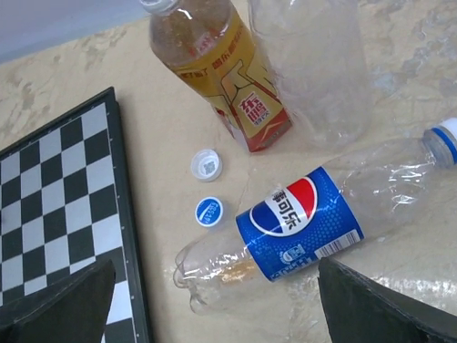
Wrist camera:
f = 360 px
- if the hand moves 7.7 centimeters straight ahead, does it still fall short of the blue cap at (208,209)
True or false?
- true
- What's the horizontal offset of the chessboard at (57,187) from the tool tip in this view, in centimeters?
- Probably 18.6 centimeters to the left.
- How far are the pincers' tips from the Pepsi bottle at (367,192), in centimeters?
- About 14.9 centimeters straight-line.
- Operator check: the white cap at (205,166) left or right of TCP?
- My answer: left.
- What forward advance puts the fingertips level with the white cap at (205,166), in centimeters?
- 18.9 centimeters in the pointing direction.
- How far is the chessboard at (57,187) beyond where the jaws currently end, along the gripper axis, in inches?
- 8.6 inches in the pointing direction.
